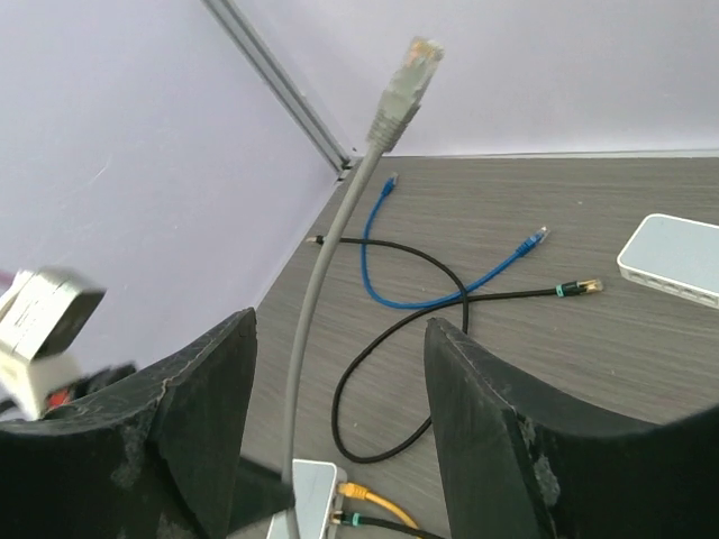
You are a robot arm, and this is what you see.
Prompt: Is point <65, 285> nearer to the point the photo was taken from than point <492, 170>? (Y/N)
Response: Y.

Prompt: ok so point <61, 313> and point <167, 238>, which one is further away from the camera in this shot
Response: Point <167, 238>.

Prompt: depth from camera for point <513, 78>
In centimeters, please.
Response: 59.3 cm.

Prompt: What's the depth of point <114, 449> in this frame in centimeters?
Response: 5.9 cm.

